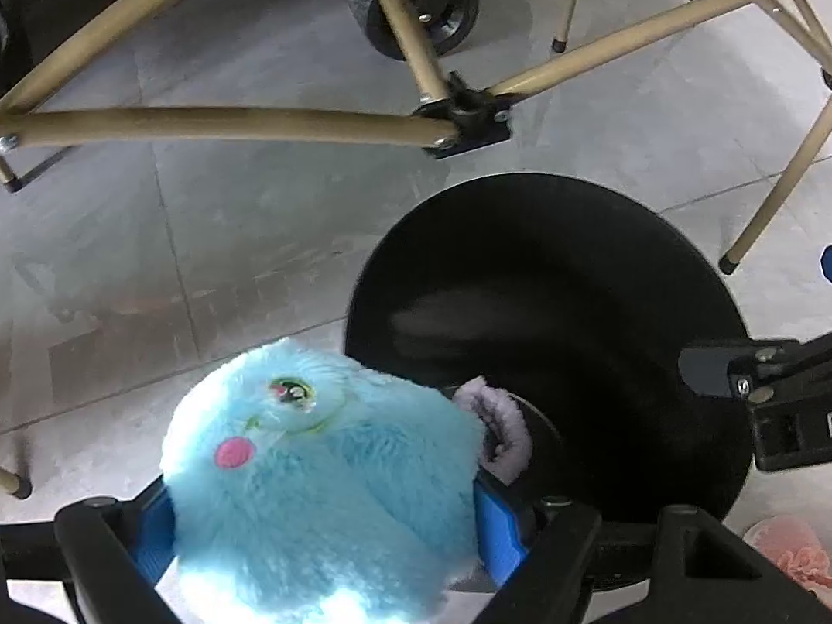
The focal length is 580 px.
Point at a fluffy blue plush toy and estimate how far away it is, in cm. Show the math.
Pixel: (315, 474)
Endpoints: (164, 480), (472, 493)
Span in pixels = √((472 − 164)² + (493 − 480)²) = 308 px
Physical span ≈ 6.9 cm
Depth = focal length × physical span ÷ span in pixels = 580 × 6.9 ÷ 308 = 13.0 cm
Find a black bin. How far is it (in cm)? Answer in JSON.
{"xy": [552, 310], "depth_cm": 39.3}
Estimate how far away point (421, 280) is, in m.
0.34
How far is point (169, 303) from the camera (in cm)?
59.7
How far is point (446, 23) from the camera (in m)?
0.71
